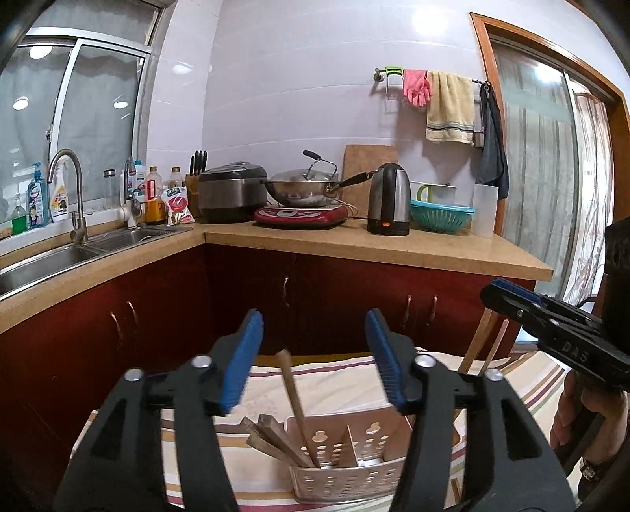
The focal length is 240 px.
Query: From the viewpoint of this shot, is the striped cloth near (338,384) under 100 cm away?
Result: Yes
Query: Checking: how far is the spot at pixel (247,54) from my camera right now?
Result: 110.6 cm
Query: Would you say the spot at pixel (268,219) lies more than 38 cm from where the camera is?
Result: Yes
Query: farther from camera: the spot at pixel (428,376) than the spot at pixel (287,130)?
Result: No
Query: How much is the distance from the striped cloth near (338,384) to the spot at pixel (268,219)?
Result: 59.0 cm
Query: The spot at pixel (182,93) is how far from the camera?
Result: 108.6 cm
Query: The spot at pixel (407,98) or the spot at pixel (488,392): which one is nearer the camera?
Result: The spot at pixel (488,392)
